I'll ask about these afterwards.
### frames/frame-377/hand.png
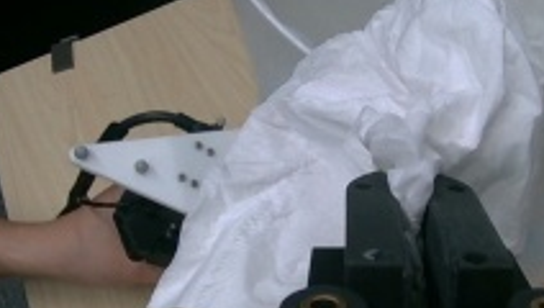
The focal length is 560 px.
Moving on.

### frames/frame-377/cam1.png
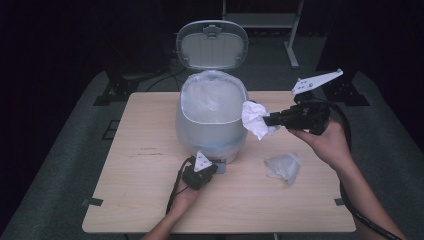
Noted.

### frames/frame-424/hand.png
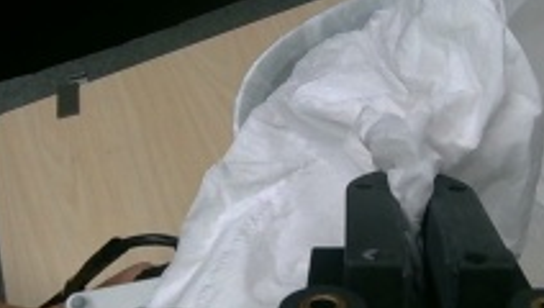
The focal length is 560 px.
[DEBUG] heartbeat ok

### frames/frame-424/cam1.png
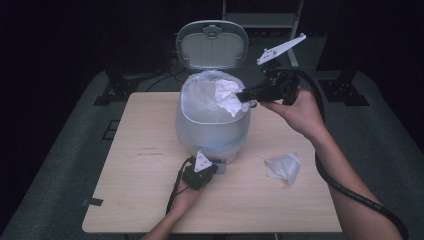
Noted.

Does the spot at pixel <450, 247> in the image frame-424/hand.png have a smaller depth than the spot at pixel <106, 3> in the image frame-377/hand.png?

Yes.

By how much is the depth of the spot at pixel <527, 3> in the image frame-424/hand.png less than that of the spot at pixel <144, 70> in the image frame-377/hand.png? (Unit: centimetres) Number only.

31.0

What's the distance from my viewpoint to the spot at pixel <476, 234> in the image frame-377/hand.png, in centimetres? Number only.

7.9

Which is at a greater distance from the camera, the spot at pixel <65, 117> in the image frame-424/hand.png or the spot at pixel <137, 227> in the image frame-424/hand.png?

spot at pixel <65, 117> in the image frame-424/hand.png

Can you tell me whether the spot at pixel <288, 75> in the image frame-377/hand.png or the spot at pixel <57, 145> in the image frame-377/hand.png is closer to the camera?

spot at pixel <288, 75> in the image frame-377/hand.png

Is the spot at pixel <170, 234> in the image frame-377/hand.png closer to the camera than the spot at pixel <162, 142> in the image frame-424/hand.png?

Yes.

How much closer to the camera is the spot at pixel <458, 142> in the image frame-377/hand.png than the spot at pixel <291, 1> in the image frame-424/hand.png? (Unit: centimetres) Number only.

140.9

